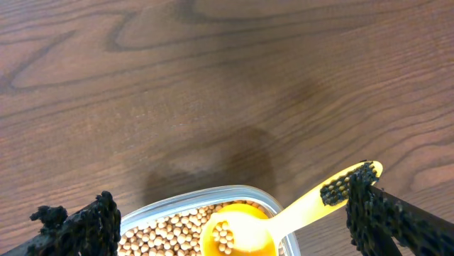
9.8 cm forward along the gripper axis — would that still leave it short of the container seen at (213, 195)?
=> No
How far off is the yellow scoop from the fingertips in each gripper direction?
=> 2.7 cm right, 7.7 cm down and 5.7 cm forward, gripper frame.
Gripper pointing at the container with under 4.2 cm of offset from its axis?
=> No
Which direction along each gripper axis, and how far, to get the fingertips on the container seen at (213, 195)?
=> In the end effector's own frame, reaching the container seen at (213, 195) takes a move of 0.9 cm left, 5.5 cm down and 7.3 cm forward.
